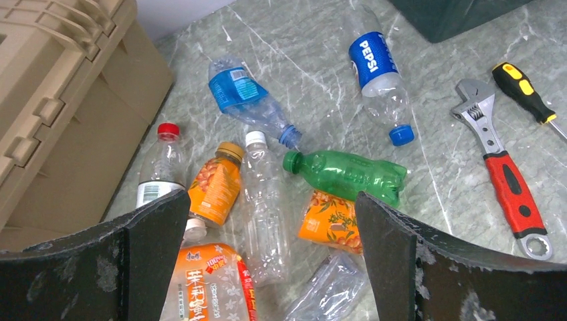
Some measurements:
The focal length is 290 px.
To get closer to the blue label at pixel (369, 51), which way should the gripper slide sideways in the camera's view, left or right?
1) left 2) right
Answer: 2)
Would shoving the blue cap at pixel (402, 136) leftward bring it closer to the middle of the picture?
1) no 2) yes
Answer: 2)
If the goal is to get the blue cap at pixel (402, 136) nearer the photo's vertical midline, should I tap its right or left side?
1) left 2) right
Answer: 2)
